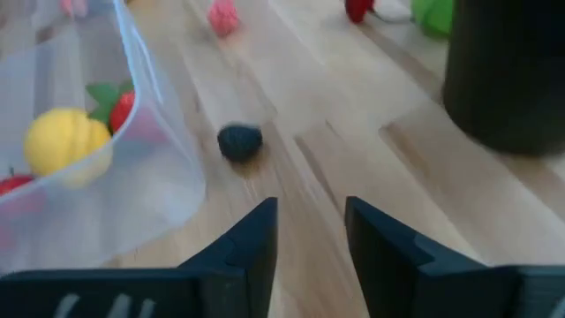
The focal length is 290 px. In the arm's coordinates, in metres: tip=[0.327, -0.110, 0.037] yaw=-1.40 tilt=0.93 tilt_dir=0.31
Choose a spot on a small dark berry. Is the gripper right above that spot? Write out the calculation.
Small dark berry: at (240, 137)
Spot straight below the gripper: (325, 246)
Error right in the picture ≈ -0.046 m
Error up in the picture ≈ 0.063 m
Picture right, in the arm's axes = (cos(yaw), sin(yaw)) = (cos(-1.40), sin(-1.40)) = (0.170, -0.985)
Picture up, in the arm's axes = (-sin(yaw), cos(yaw)) = (0.985, 0.170)
Move = error right * picture right + error up * picture up = -0.046 * (0.170, -0.985) + 0.063 * (0.985, 0.170) = (0.054, 0.056) m
Target = tip + move = (0.327, -0.110) + (0.054, 0.056) = (0.381, -0.054) m
Distance to move = sqrt(0.054^2 + 0.056^2) = 0.078 m
Lined up (within 0.02 m)? 0.078 >= 0.02, so no
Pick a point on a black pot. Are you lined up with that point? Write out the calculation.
Black pot: at (505, 73)
Spot straight below the gripper: (325, 246)
Error right in the picture ≈ 0.087 m
Error up in the picture ≈ 0.060 m
Picture right, in the arm's axes = (cos(yaw), sin(yaw)) = (cos(-1.40), sin(-1.40)) = (0.170, -0.985)
Picture up, in the arm's axes = (-sin(yaw), cos(yaw)) = (0.985, 0.170)
Move = error right * picture right + error up * picture up = 0.087 * (0.170, -0.985) + 0.060 * (0.985, 0.170) = (0.074, -0.075) m
Target = tip + move = (0.327, -0.110) + (0.074, -0.075) = (0.401, -0.185) m
Distance to move = sqrt(0.074^2 + (-0.075)^2) = 0.105 m
Lined up (within 0.02 m)? 0.105 >= 0.02, so no
